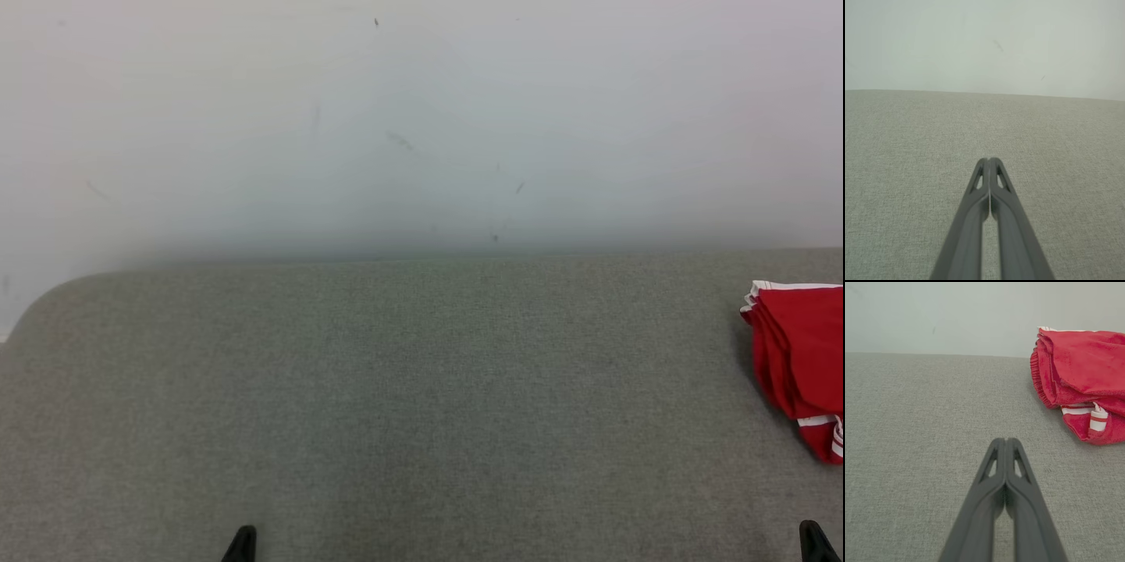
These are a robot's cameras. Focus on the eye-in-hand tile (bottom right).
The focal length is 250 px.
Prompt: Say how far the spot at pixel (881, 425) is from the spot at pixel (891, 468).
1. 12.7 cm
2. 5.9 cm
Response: 2

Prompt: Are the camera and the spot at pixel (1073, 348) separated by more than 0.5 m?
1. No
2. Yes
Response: 1

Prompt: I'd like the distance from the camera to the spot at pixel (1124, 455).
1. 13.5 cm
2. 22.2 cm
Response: 2

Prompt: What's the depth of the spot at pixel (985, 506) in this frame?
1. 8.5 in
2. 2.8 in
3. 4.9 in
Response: 2

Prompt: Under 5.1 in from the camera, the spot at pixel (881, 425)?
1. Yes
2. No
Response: 2

